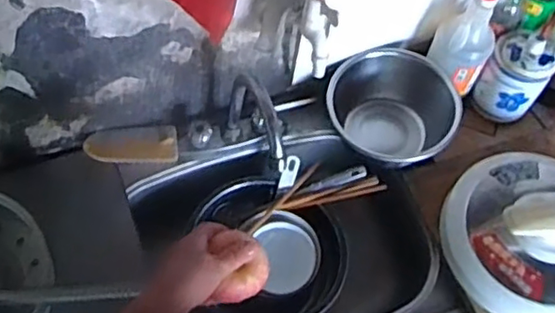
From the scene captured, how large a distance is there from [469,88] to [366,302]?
378 millimetres

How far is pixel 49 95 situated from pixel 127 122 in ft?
0.46

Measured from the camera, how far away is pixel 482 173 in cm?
87.2

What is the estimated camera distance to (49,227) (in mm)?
915

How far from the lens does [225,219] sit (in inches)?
35.76

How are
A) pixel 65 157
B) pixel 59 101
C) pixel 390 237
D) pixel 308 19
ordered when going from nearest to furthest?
1. pixel 308 19
2. pixel 59 101
3. pixel 65 157
4. pixel 390 237

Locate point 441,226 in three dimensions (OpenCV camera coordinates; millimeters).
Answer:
(234, 101, 872)

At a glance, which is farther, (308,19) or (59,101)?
(59,101)

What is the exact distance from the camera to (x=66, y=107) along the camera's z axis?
82.7 centimetres

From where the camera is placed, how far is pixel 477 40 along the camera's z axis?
90.6 cm

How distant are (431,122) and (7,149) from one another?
24.83 inches

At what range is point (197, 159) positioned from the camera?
0.92 m

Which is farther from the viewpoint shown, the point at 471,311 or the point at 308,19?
the point at 471,311

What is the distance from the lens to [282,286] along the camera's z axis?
877mm

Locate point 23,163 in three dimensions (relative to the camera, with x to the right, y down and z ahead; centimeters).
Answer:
(-37.5, 1.0, 88.2)

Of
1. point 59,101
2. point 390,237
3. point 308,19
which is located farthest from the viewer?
point 390,237

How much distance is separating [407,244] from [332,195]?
0.18 m

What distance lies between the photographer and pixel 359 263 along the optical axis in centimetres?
100.3

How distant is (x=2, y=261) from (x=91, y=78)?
26.9 cm

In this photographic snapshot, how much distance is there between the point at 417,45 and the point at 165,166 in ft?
1.45

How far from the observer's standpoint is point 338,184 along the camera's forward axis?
35.89 inches

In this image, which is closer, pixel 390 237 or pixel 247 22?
pixel 247 22

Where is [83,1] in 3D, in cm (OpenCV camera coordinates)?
(-22.1, -17.6, 69.3)
